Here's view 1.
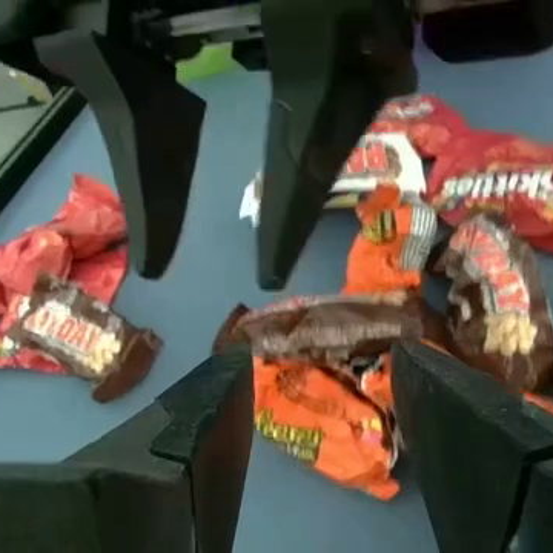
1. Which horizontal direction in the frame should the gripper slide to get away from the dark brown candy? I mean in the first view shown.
right
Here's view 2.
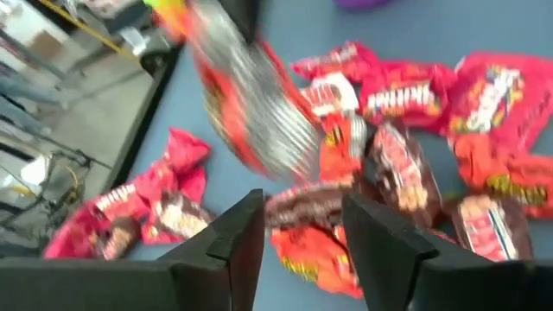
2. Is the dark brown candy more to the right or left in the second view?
right
